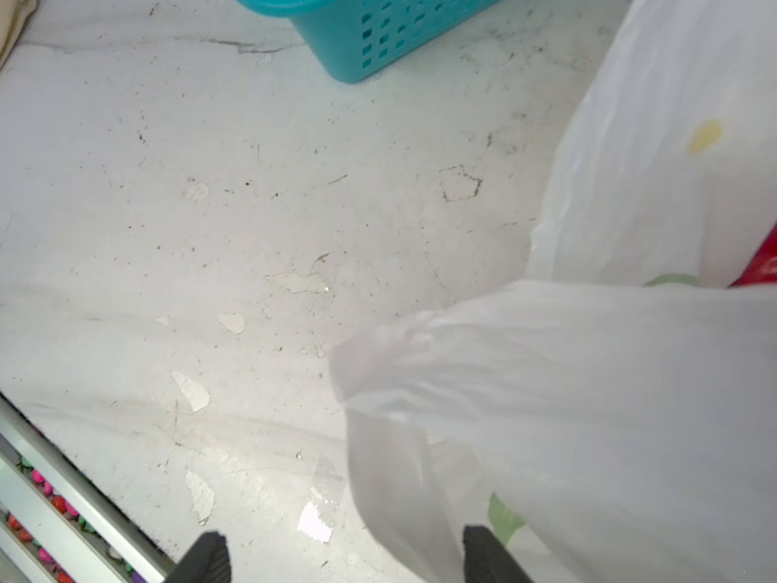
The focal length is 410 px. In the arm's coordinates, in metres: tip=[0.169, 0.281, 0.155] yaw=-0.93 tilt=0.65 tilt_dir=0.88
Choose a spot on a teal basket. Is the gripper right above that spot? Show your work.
Teal basket: pixel (366, 9)
Going straight down, the gripper lands at: (382, 453)
Offset right in the picture ≈ 0.003 m
Offset up in the picture ≈ 0.195 m
Picture right, in the arm's axes = (cos(yaw), sin(yaw)) = (cos(-0.93), sin(-0.93)) = (0.598, -0.802)
Picture up, in the arm's axes = (-sin(yaw), cos(yaw)) = (0.802, 0.598)
Move = offset right × picture right + offset up × picture up = 0.003 × (0.598, -0.802) + 0.195 × (0.802, 0.598) = (0.158, 0.114) m
New position = tip + move = (0.169, 0.281) + (0.158, 0.114) = (0.327, 0.395) m
Length of the move = √(0.158² + 0.114²) = 0.195 m
Lined up (within 0.02 m)? 0.195 ≥ 0.02, so no
